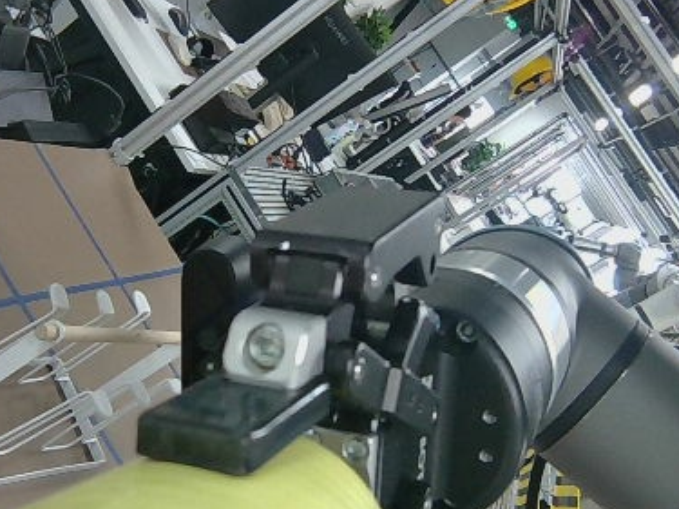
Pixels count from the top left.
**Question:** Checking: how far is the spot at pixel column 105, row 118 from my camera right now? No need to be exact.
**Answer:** Looks like 56 inches.

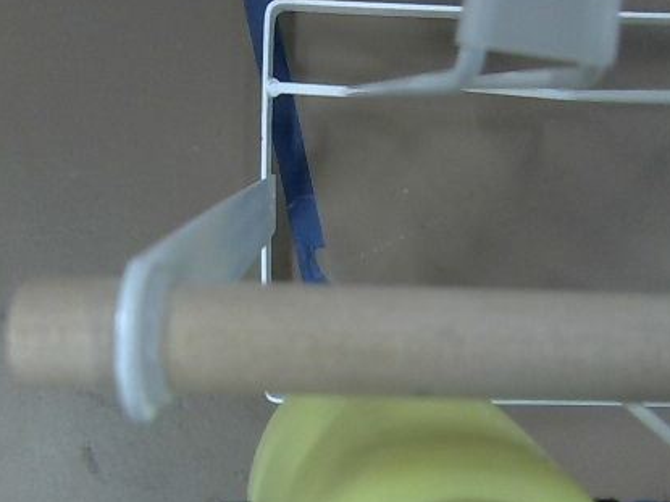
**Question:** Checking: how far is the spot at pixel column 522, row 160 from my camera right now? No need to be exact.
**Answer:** Looks like 10 inches.

